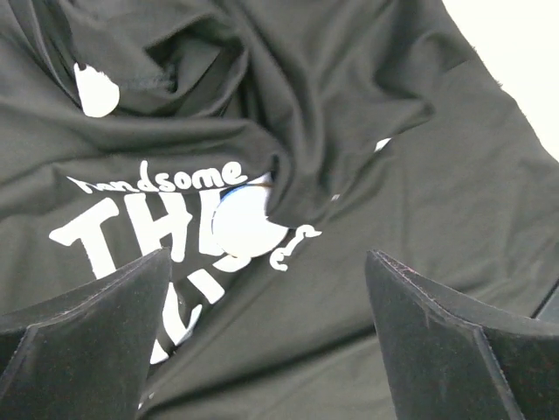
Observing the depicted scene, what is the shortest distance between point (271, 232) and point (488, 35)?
0.214 metres

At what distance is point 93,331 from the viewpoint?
88 mm

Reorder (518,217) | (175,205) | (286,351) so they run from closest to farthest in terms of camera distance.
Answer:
1. (175,205)
2. (286,351)
3. (518,217)

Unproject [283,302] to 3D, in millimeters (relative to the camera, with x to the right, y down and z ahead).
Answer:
(1, 58, 227)

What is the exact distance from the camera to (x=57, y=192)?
173 millimetres

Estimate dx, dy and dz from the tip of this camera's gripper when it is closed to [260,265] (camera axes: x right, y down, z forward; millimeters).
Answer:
(-6, 12, 56)

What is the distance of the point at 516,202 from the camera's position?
0.914 ft

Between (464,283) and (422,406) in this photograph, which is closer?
(422,406)

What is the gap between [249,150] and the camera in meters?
0.163

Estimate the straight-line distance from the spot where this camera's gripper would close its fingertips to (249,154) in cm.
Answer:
5.0

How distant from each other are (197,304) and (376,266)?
11.9 cm

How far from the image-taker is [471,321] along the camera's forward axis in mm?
73

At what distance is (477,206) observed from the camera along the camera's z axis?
0.869 ft

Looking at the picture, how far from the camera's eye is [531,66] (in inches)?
10.24

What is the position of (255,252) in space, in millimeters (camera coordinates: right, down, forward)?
(-15, 21, 190)

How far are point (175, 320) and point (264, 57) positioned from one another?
0.503 ft

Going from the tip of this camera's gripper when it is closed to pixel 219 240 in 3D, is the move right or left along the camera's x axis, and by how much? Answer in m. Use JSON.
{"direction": "left", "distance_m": 0.027}

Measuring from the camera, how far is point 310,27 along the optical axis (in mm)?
197

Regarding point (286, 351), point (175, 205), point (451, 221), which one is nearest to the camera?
point (175, 205)

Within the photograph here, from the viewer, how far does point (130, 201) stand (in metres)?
0.184

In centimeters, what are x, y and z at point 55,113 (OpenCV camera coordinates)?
(-10.2, -4.5, 15.3)

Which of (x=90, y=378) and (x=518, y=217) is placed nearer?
(x=90, y=378)

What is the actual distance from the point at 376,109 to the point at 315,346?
0.534 ft

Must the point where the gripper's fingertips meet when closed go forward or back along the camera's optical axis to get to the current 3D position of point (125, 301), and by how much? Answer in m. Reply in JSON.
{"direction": "back", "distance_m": 0.043}

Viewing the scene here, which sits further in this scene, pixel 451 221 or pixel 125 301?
pixel 451 221

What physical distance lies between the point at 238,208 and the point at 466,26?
0.676ft

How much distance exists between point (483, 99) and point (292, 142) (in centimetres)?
17.2
